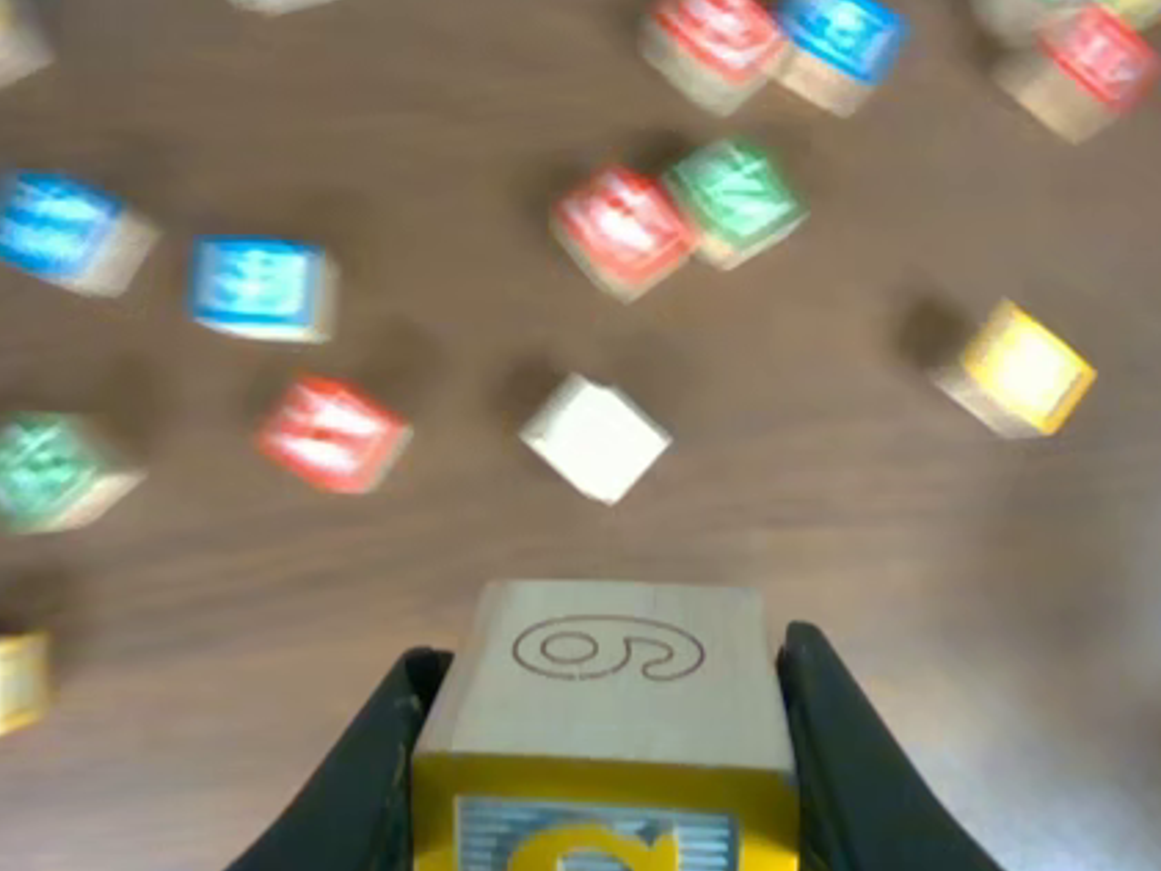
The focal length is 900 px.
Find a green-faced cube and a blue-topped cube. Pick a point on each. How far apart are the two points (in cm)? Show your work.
Green-faced cube: pixel (734, 197), depth ≈ 32.9 cm
Blue-topped cube: pixel (263, 279), depth ≈ 31.8 cm
Offset across the image ≈ 17.2 cm
Depth offset = 32.9 − 31.8 = 1.1 cm
Straight-line distance = √(offset across the image² + depth offset²) = √(17.2² + 1.1²) = 17.2 cm
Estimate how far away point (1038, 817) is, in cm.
33.3
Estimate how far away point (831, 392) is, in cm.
35.0
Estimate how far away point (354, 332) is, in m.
0.345
